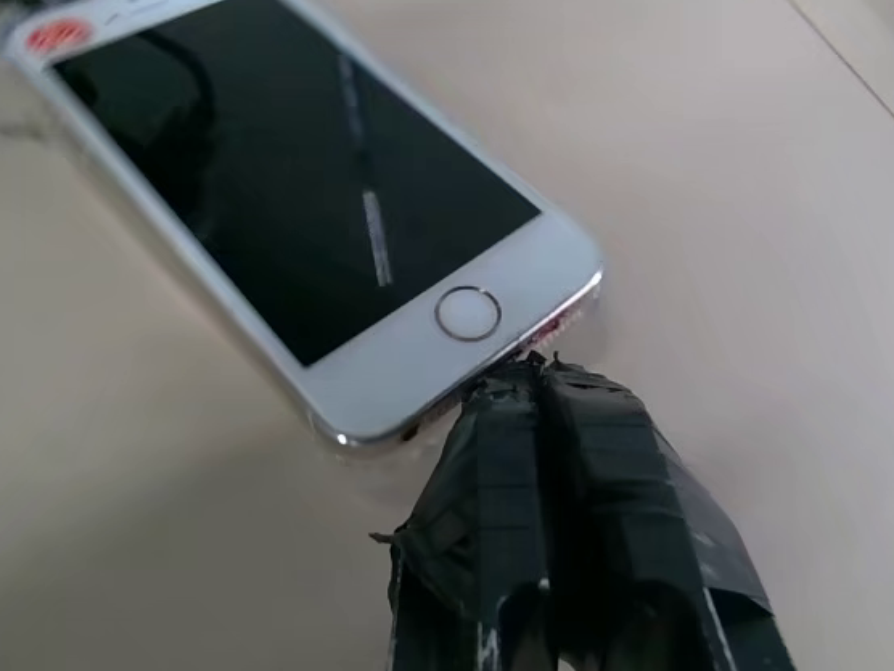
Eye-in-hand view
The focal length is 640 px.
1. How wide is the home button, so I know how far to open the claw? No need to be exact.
Approximately 1 cm.
